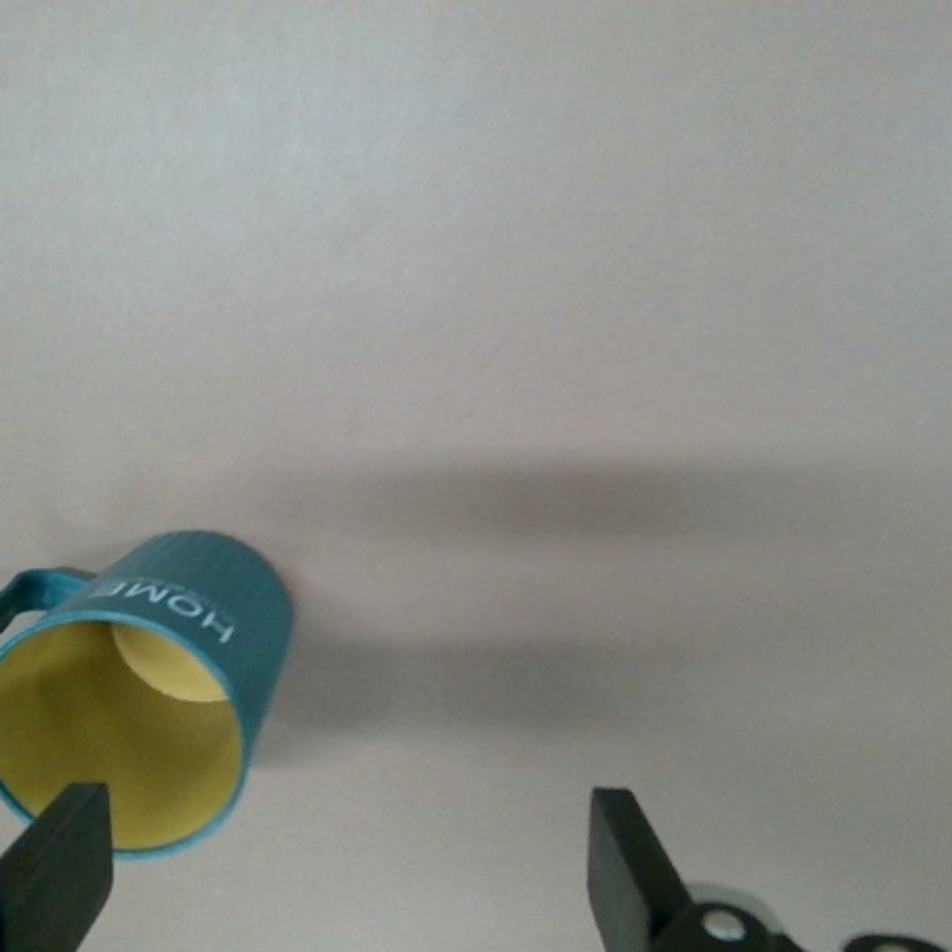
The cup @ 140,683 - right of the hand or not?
Nope
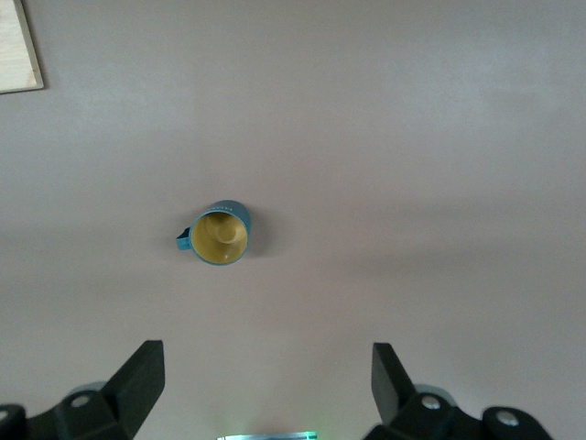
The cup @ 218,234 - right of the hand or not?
Nope
